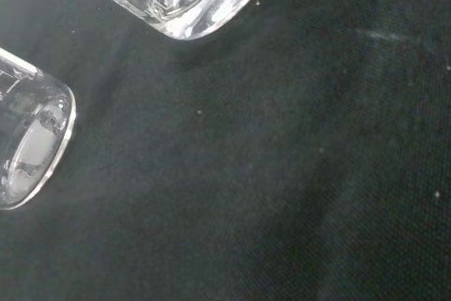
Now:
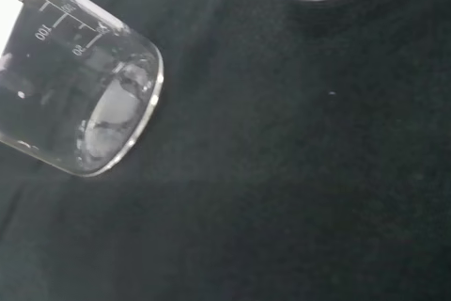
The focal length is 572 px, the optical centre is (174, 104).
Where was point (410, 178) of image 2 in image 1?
[247, 170]
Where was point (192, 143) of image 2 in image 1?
[98, 167]
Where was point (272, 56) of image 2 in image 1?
[159, 88]
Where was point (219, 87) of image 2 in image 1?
[119, 117]
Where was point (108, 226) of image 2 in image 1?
[29, 249]
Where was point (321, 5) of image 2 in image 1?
[194, 43]
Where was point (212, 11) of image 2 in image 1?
[115, 54]
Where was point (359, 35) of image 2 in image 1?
[218, 65]
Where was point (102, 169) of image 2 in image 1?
[24, 201]
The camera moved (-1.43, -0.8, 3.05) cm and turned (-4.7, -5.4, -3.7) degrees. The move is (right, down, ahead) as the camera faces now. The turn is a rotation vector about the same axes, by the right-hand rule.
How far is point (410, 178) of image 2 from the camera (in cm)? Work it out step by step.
Same point in image 1: (247, 170)
Lens distortion: small
Without the rotation = (247, 170) rotated by (4.7, 5.4, 3.7) degrees = (299, 130)
Parallax in x = 299 − 410 = -111 px
Pixels from centre = 299 − 174 = 125 px
Depth = (focal length × move right − pixels from centre × move ahead) ÷ parallax = (572 × (-1.43) − 125 × 3.05) ÷ (-111) = (-817.96 − 381.25) ÷ (-111) = -1199.21 ÷ (-111) = 10.8 cm
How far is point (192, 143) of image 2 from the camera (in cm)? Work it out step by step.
Same point in image 1: (98, 167)
Lens distortion: small
Without the rotation = (98, 167) rotated by (4.7, 5.4, 3.7) degrees = (150, 116)
Parallax in x = 150 − 192 = -42 px
Pixels from centre = 150 − 174 = -24 px
Depth = (focal length × move right − pixels from centre × move ahead) ÷ parallax = (572 × (-1.43) − (-24) × 3.05) ÷ (-42) = (-817.96 − (-73.2)) ÷ (-42) = -744.76 ÷ (-42) = 17.7 cm
